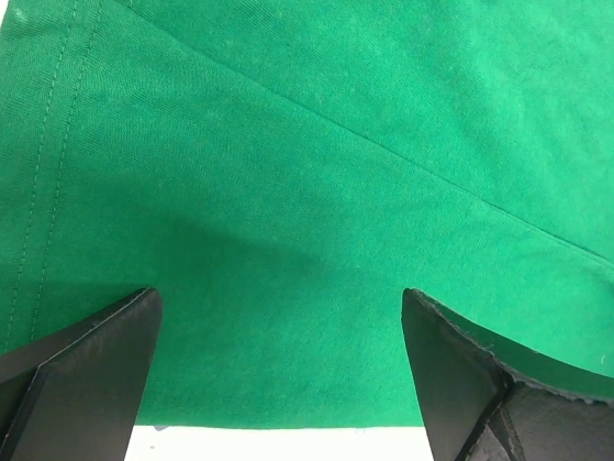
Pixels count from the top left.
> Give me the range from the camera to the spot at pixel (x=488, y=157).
20.7cm
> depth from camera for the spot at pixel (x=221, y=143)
14.6cm
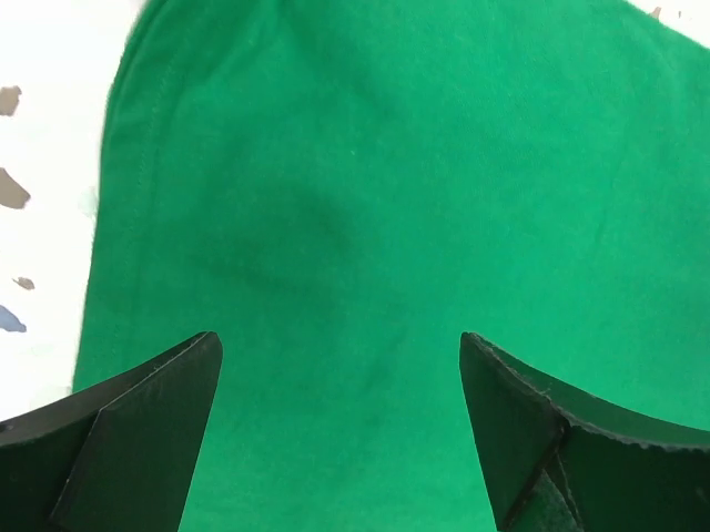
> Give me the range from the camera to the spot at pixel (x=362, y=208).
21.6cm
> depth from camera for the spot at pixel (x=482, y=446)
12.2cm
